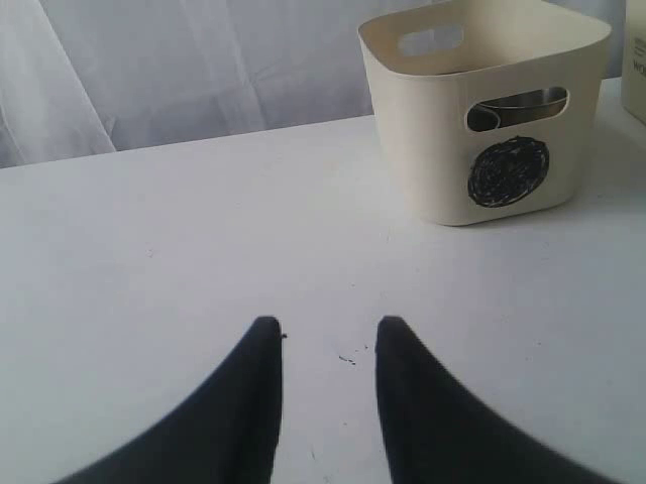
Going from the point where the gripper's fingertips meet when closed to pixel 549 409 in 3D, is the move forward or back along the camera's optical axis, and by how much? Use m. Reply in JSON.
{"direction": "forward", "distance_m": 0.162}

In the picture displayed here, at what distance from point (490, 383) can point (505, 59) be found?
38.6 cm

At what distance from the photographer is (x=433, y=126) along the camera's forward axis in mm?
383

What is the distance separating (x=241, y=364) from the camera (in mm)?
92

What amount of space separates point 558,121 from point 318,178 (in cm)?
26.9

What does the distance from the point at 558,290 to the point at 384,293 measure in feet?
0.408

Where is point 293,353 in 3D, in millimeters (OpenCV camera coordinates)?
(-20, 94, 349)

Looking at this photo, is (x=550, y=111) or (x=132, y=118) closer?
(x=550, y=111)

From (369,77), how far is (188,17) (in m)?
0.335

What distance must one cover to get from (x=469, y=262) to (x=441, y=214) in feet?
0.181

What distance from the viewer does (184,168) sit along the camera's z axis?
2.209 feet

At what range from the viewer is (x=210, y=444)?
6.8 cm

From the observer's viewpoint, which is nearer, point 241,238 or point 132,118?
point 241,238

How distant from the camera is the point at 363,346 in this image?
0.344m

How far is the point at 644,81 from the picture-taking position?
51.8 cm

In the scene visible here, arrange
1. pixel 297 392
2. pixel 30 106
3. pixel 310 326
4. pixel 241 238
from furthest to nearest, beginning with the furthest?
pixel 30 106 → pixel 241 238 → pixel 310 326 → pixel 297 392

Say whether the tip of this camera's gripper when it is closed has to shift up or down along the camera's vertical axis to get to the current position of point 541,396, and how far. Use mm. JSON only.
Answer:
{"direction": "down", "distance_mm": 70}

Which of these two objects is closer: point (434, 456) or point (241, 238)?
point (434, 456)

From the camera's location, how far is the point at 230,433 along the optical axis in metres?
0.071

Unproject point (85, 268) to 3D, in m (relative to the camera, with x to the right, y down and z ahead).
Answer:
(-0.232, 0.048, 0.492)

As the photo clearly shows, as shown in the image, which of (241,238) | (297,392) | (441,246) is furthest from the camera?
(241,238)

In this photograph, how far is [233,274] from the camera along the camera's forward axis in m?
0.441

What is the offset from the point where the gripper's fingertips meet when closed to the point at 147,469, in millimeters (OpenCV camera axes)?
(-23, -1, -58)

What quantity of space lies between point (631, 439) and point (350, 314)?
185mm

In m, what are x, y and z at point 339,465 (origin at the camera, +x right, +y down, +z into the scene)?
(0.010, 0.134, 0.273)

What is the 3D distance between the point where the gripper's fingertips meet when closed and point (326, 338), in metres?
0.242

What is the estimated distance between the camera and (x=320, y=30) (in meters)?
0.706
